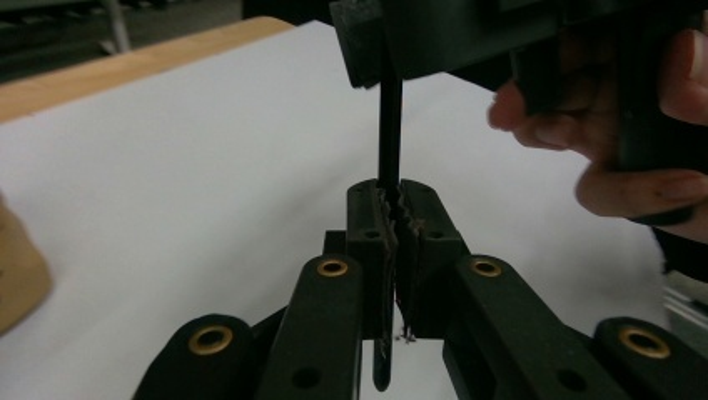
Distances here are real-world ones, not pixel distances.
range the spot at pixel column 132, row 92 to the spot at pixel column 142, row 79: 2.9 cm
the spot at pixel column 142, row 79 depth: 37.2 cm
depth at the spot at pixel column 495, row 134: 40.9 cm
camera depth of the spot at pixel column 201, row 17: 215.6 cm
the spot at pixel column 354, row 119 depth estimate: 38.3 cm
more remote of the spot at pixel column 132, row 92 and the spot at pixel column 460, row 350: the spot at pixel column 132, row 92
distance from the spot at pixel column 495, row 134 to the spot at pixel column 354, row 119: 16.1 cm
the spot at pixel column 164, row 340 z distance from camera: 19.3 cm
